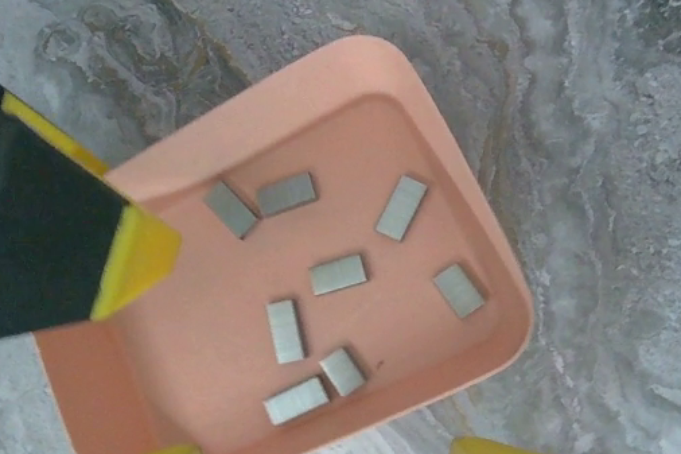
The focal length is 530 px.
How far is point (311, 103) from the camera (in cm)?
22.3
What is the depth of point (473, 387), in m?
0.213
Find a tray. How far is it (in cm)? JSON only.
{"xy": [179, 368], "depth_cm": 24.4}
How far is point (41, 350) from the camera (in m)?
0.212
